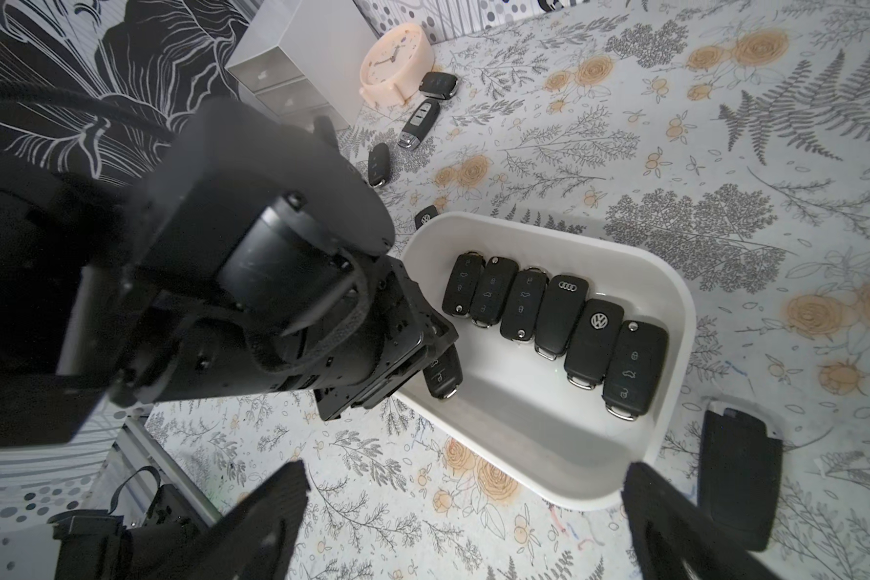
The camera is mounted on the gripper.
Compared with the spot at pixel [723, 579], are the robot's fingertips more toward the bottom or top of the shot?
top

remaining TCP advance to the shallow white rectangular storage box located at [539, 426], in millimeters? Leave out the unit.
138

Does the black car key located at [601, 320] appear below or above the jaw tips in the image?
above

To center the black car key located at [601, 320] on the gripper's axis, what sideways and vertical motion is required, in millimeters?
109 to the right, 49 down

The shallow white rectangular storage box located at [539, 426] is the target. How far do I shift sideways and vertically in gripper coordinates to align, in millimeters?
62 to the right, 128 down

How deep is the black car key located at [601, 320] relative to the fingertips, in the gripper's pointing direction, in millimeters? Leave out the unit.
166

